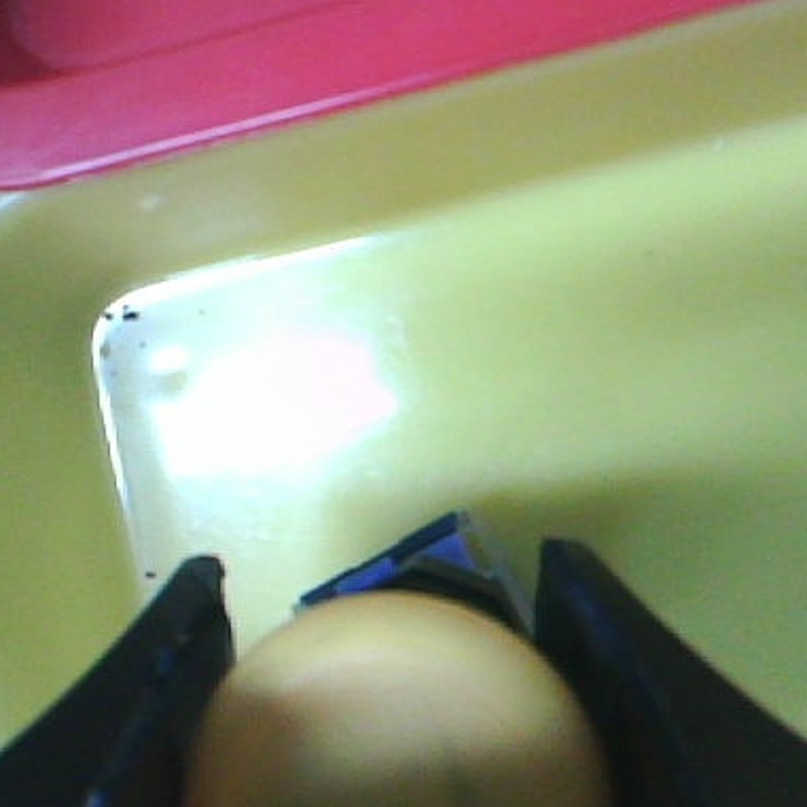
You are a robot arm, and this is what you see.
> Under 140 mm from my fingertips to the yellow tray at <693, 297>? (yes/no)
Yes.
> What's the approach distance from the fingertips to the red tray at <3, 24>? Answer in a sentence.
Measured along the approach axis, the fingertips are short of the red tray at <3, 24> by 8 cm.
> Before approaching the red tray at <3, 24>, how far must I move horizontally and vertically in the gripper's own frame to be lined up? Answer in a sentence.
The alignment correction needed for the red tray at <3, 24> in the gripper frame is 6 cm to the left and 6 cm up.
